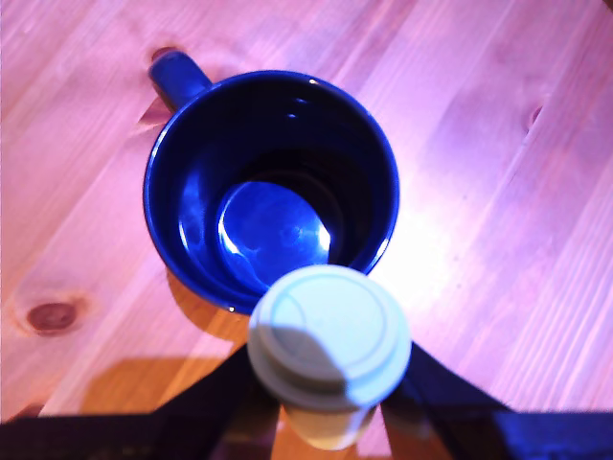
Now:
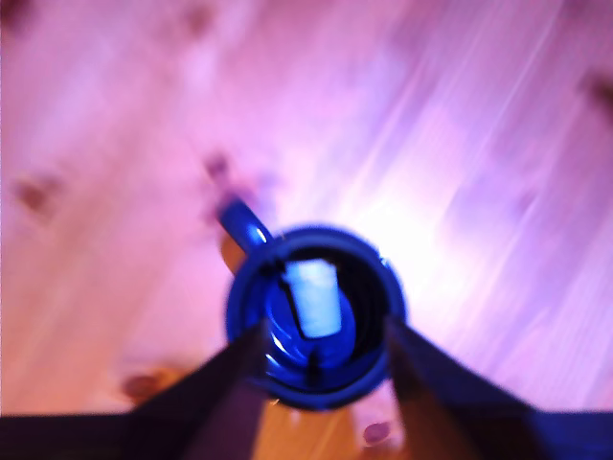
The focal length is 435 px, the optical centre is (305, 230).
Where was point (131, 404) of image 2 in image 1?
[42, 338]
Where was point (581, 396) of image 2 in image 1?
[588, 339]
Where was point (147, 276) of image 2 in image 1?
[70, 182]
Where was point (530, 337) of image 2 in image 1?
[530, 270]
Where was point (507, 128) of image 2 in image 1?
[512, 30]
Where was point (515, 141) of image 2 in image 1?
[521, 44]
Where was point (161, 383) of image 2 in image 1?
[82, 313]
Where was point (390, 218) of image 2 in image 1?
hidden
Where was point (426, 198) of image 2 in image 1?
[416, 105]
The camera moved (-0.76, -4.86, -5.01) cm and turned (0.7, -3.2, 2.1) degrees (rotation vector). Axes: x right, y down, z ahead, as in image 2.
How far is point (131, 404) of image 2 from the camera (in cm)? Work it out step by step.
Match in image 1: (42, 338)
Lens distortion: small
Corrected for the turn = (42, 338) rotated by (-0.7, 3.2, -2.1) degrees = (77, 349)
Parallax in y = 349 - 404 = -55 px
Pixels from centre = 349 - 230 = 119 px
Depth = (focal length * move down - pixels from centre * move ahead) / parallax = (435 * (-4.86) - 119 * (-5.01)) / (-55) = (-2114.1 - (-596.19)) / (-55) = -1517.91 / (-55) = 27.6 cm
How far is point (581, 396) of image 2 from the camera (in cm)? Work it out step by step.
Match in image 1: (588, 339)
Lens distortion: small
Corrected for the turn = (588, 339) rotated by (-0.7, 3.2, -2.1) degrees = (629, 338)
Parallax in y = 338 - 396 = -58 px
Pixels from centre = 338 - 230 = 108 px
Depth = (focal length * move down - pixels from centre * move ahead) / parallax = (435 * (-4.86) - 108 * (-5.01)) / (-58) = (-2114.1 - (-541.08)) / (-58) = -1573.02 / (-58) = 27.1 cm
